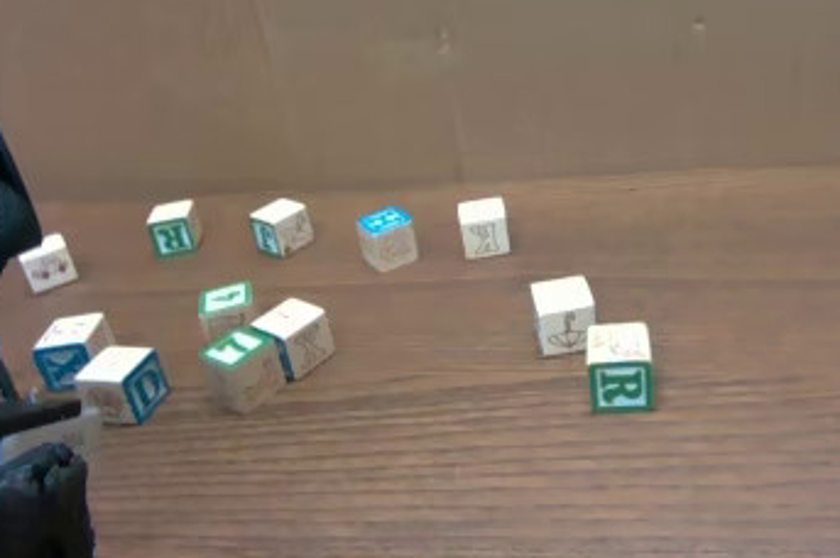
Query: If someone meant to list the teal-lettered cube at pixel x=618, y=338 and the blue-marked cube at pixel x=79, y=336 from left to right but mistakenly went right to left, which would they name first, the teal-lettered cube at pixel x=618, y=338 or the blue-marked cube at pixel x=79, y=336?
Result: The teal-lettered cube
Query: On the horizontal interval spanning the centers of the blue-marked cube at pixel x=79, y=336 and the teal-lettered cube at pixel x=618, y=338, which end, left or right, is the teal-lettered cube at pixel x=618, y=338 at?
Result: Right
